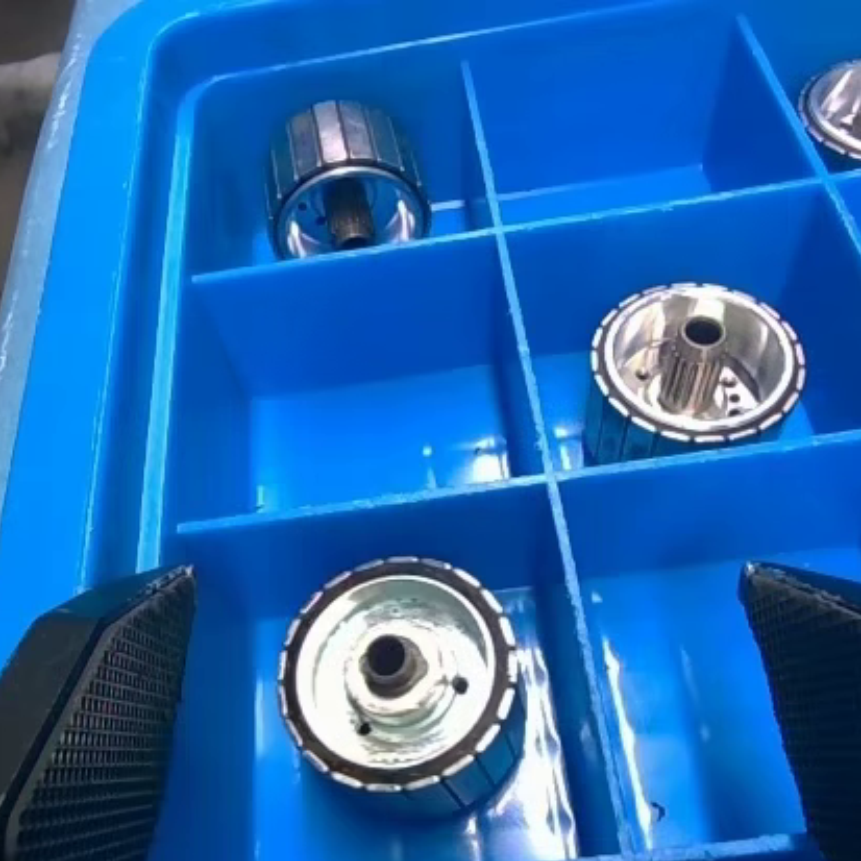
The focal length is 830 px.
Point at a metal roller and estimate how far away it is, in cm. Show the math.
Position in the image: (401, 703)
Edges: (381, 562), (417, 814)
Size in pixels = √((417 − 381)² + (814 − 562)²) = 255 px
True size ≈ 3.7 cm
Depth = focal length × true size / size in pixels = 830 × 3.7 / 255 = 12.0 cm
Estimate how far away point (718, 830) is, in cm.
12.0
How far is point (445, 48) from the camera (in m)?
0.166
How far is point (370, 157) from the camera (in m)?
0.160
